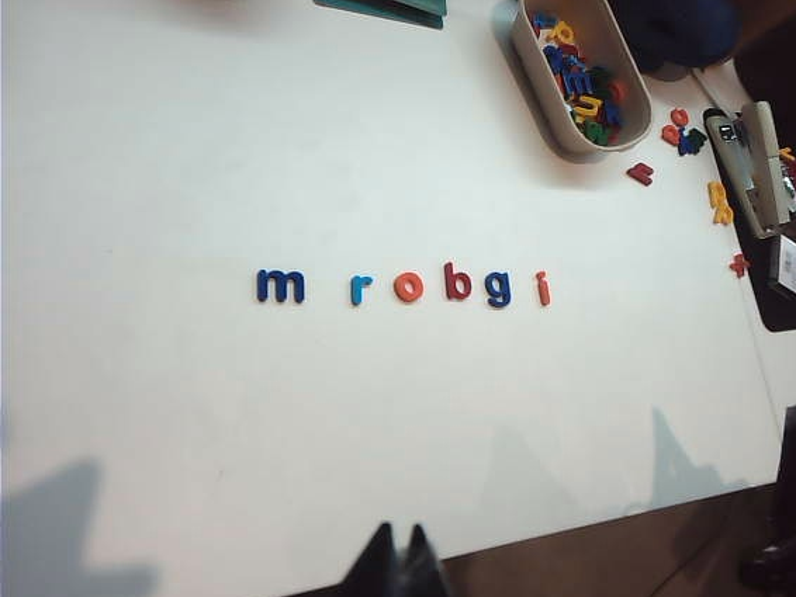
Along the camera's viewing axis, the stapler at 746,139 is 77.7 centimeters out.
The physical length of the stapler at 746,139 comes to roughly 15.0 centimeters.
